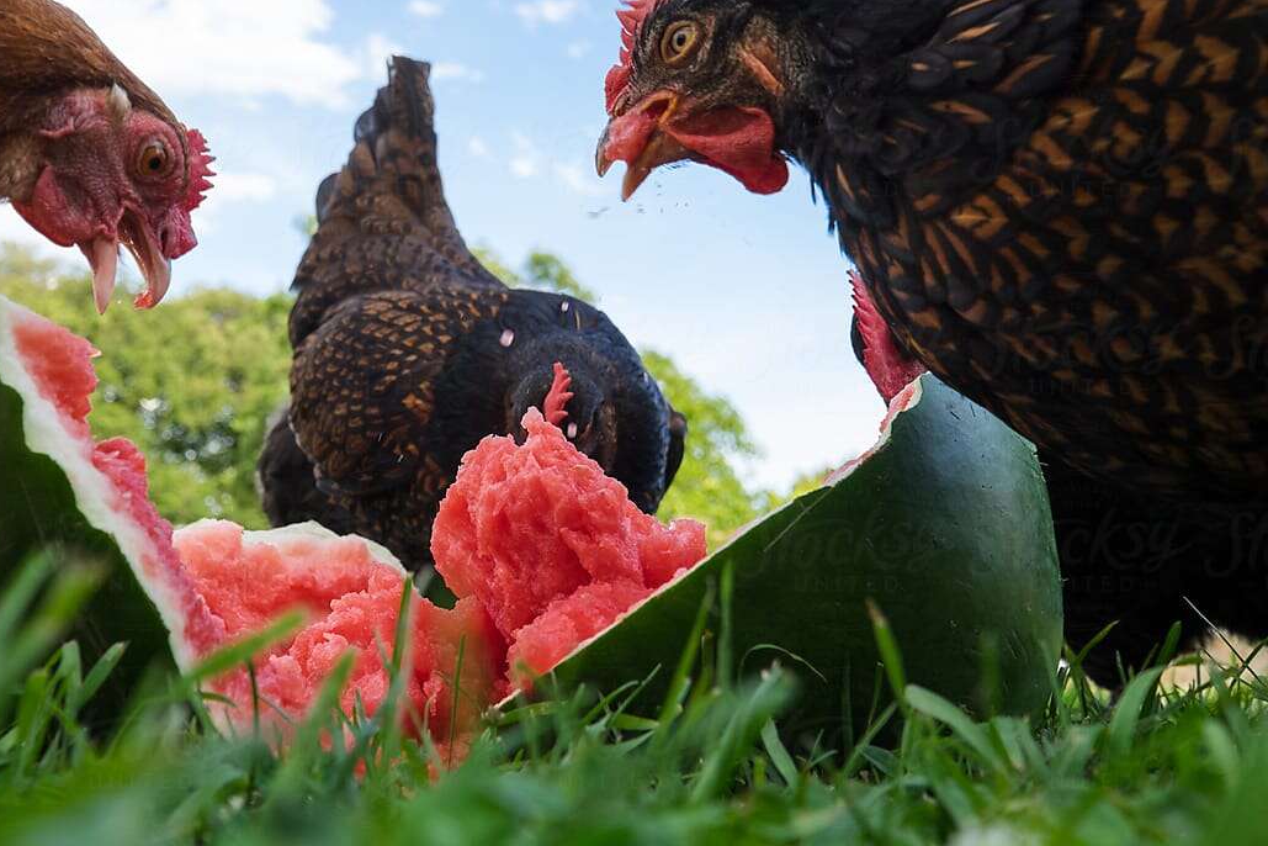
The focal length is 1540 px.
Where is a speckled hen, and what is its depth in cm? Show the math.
Pixel: (431, 350)
Opposite edges: (324, 183), (645, 511)
Apparent span = √((645 - 324)² + (511 - 183)²) = 459 px
Real span ≈ 25.7 cm
Depth = focal length × real span / apparent span = 1540 × 25.7 / 459 = 86.2 cm
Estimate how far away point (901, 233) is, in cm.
42.6
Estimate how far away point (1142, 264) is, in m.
0.393
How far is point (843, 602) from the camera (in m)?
0.397
